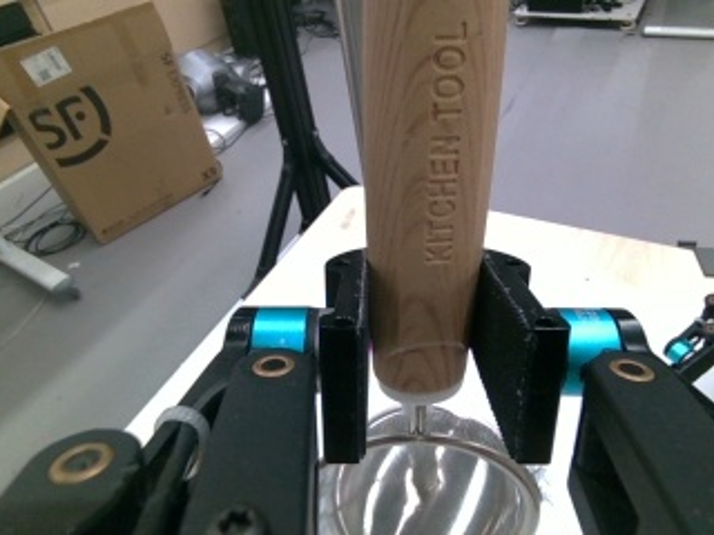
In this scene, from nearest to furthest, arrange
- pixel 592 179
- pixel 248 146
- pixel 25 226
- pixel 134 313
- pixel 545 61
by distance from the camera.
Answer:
pixel 134 313 → pixel 592 179 → pixel 25 226 → pixel 248 146 → pixel 545 61

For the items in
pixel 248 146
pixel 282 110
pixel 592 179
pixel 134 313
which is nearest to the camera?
pixel 282 110

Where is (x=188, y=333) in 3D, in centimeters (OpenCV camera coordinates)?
(-46.5, 18.2, 135.6)

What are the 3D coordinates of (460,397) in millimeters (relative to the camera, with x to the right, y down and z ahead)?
(90, 112, 414)

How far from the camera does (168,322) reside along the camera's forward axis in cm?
139.4

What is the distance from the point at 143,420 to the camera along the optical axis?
1.518ft

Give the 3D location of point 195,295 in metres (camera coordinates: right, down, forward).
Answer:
(-0.481, 0.083, 1.463)

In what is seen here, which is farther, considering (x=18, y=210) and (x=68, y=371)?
(x=18, y=210)

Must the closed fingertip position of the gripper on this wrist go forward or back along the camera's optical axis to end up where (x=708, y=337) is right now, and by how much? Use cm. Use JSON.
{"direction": "forward", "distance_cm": 19.7}

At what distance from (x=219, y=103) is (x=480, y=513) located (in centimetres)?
223.2

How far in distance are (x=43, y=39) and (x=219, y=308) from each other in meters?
0.870

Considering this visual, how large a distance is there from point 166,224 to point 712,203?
183.1cm

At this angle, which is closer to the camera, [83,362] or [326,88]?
[83,362]

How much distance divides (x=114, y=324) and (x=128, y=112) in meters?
0.677

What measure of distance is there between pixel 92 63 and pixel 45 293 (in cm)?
71.6

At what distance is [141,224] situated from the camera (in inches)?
69.42

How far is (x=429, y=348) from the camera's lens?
0.098 meters

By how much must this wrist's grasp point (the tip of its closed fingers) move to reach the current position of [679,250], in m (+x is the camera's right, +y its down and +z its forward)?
(0.348, -0.026, 0.413)

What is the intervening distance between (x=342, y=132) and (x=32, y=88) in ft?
3.665

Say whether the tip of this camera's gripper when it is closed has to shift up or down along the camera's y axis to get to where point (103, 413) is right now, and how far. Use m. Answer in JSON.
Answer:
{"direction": "down", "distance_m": 0.348}

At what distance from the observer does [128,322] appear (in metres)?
1.412

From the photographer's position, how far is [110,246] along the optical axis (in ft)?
5.541

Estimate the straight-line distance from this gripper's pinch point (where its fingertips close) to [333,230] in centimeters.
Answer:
52.0

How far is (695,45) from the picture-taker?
92.96 inches

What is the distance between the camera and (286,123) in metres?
1.305

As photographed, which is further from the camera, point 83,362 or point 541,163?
point 541,163

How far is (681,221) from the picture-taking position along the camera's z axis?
1455mm
